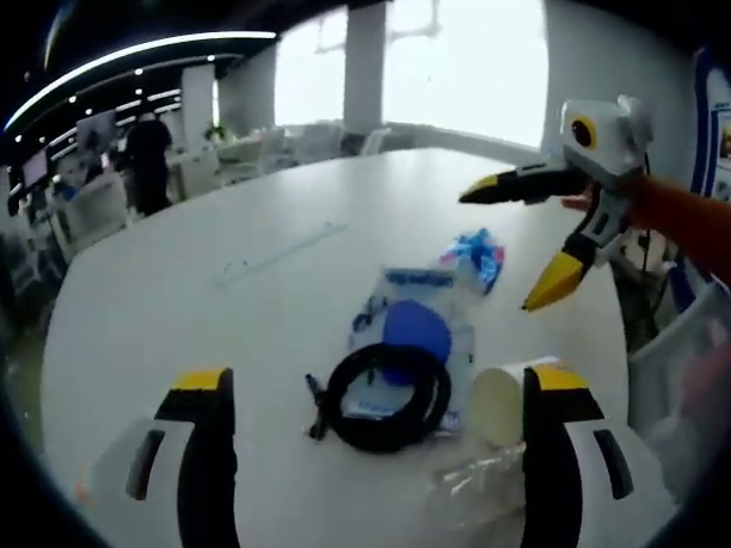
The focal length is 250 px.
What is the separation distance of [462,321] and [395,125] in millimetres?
2819

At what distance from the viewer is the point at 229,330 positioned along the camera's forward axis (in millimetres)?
275

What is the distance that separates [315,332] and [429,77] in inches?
110.39

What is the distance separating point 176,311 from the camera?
0.954 feet

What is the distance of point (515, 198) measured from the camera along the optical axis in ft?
0.692

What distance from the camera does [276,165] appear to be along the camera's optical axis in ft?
7.740

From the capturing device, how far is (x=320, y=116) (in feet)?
10.236

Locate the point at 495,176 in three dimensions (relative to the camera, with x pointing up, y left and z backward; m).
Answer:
(0.098, -0.130, -0.218)

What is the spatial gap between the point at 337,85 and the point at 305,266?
341.5 cm

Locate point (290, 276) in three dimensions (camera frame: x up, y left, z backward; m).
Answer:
(-0.004, 0.112, -0.369)

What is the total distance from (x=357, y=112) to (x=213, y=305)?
3151 millimetres

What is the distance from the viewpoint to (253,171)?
7.362 ft

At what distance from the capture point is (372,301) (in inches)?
12.13

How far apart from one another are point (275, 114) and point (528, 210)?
4.527 m

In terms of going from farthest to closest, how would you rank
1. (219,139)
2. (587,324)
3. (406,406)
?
(219,139)
(587,324)
(406,406)

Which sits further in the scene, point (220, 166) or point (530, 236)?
point (220, 166)

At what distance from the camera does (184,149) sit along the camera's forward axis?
12.014 feet

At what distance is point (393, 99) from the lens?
2.380m

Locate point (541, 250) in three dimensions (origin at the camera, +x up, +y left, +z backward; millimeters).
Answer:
(49, -384, -456)

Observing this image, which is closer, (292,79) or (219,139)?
(219,139)

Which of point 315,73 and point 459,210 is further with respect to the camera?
point 315,73

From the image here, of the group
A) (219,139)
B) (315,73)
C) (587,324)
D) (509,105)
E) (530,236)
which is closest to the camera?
(587,324)

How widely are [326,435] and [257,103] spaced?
5281mm
